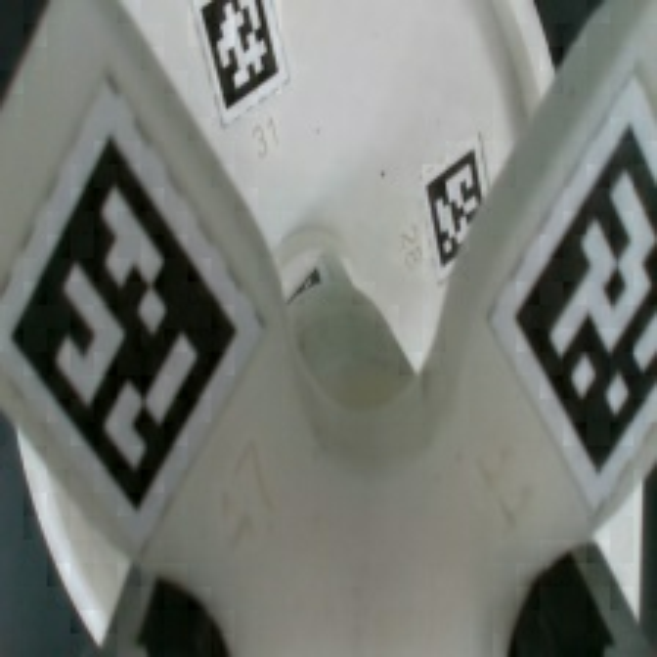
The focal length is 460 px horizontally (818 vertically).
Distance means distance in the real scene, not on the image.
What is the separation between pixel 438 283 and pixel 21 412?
15.1 centimetres

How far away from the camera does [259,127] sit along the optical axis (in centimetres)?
16.6

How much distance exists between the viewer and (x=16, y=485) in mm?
173

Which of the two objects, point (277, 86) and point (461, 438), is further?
point (277, 86)

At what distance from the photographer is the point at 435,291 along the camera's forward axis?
0.605 ft

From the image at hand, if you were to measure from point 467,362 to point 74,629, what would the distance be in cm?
18.5

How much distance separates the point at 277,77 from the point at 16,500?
0.432ft

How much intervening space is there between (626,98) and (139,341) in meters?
0.061

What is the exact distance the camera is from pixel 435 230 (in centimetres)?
18.0

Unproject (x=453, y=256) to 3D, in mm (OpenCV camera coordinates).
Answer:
(47, -15, 183)

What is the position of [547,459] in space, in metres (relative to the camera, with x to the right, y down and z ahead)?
(0.030, 0.011, 0.065)

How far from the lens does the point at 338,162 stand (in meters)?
0.172

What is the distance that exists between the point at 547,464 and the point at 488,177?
0.125 m

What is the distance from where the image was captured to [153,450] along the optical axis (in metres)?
0.060

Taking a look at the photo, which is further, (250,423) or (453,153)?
(453,153)

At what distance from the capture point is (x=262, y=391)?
61 mm

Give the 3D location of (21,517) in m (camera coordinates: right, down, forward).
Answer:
(-0.118, 0.041, 0.175)

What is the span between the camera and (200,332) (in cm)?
5.8

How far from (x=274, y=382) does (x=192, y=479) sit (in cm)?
1.3

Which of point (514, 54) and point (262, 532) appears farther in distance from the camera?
point (514, 54)

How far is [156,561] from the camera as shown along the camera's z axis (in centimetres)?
6.4
